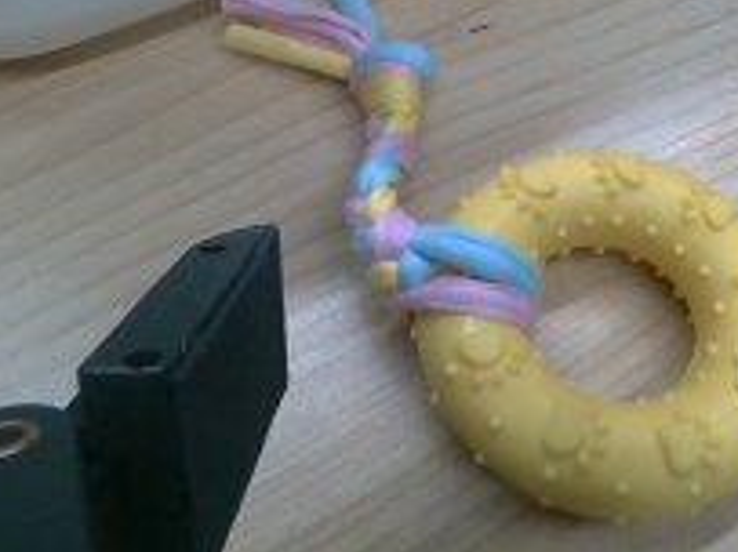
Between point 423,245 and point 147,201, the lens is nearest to point 423,245.
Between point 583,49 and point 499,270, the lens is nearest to point 499,270.
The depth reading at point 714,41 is 18 cm.
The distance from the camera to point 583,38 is 18 cm.
